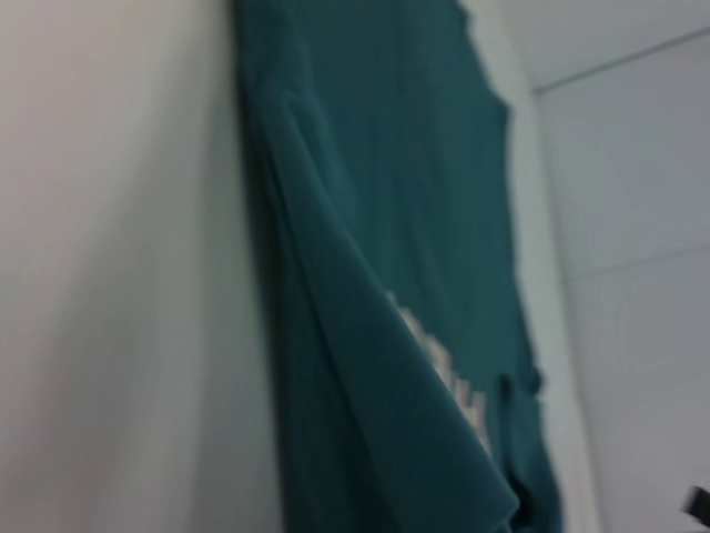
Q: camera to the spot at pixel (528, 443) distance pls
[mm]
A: The depth is 550 millimeters.
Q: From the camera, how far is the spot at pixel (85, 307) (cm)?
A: Around 17.8 centimeters.
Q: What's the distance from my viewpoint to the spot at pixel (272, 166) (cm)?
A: I'd say 26.6 centimeters.
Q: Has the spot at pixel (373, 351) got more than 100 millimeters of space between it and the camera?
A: Yes
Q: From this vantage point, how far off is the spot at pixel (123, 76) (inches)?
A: 8.3 inches or so.
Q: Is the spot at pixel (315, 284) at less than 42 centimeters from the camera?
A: Yes
